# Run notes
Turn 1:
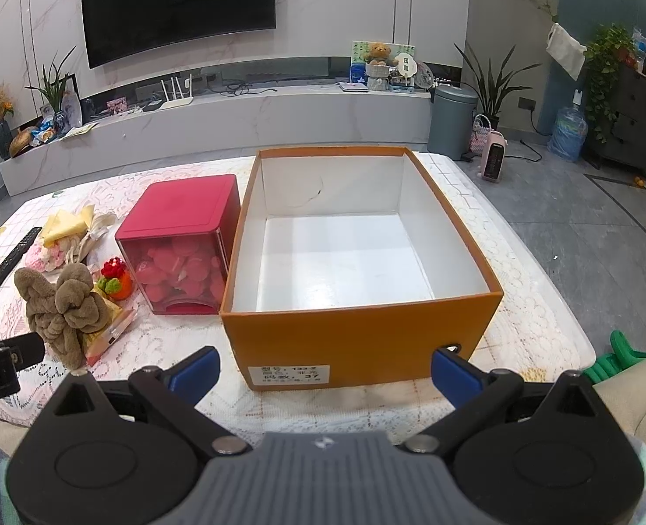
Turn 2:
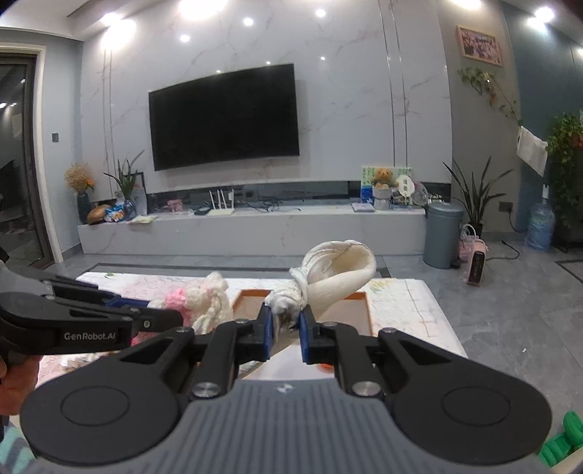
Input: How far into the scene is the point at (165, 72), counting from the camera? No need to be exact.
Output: Roughly 1.72 meters.
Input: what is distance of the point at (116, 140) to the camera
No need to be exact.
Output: Roughly 1.97 meters.
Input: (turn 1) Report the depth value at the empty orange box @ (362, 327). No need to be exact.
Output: Roughly 0.22 meters.
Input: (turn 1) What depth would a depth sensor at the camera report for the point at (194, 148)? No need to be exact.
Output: Roughly 1.71 meters.
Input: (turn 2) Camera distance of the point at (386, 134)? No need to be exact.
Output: Roughly 1.74 meters.
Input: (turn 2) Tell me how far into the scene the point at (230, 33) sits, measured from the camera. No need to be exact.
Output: Roughly 1.57 meters.
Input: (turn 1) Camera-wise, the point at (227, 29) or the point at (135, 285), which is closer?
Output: The point at (135, 285).
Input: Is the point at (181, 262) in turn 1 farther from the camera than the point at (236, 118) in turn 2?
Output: Nope.
